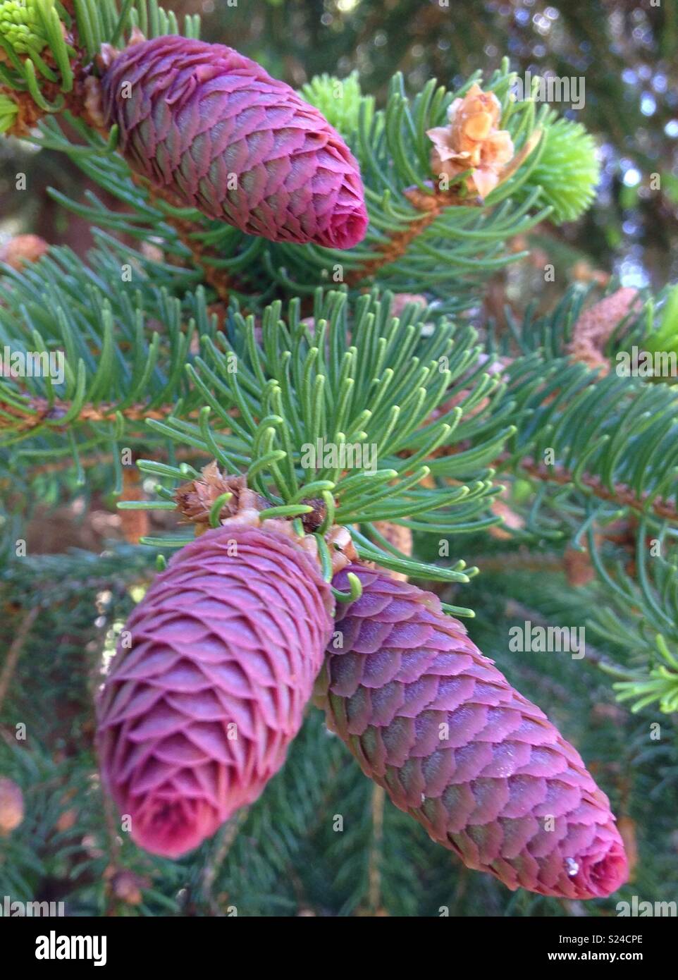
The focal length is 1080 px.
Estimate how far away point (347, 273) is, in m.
0.195
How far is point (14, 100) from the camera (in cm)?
16.0
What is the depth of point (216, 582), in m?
0.121
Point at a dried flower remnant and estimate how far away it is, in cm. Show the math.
Location: (472, 141)
Opposite edges: (472, 191), (474, 82)
Apparent span = √((474 - 472)² + (191 - 82)²) = 109 px
True span ≈ 1.6 cm
Distance = focal length × true span / apparent span = 1080 × 1.6 / 109 = 15.9 cm
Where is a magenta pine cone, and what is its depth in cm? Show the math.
Location: (466, 745)
Opposite edges: (336, 577), (604, 895)
Apparent span = √((604 - 336)² + (895 - 577)²) = 416 px
True span ≈ 5.0 cm
Distance = focal length × true span / apparent span = 1080 × 5.0 / 416 = 13.0 cm
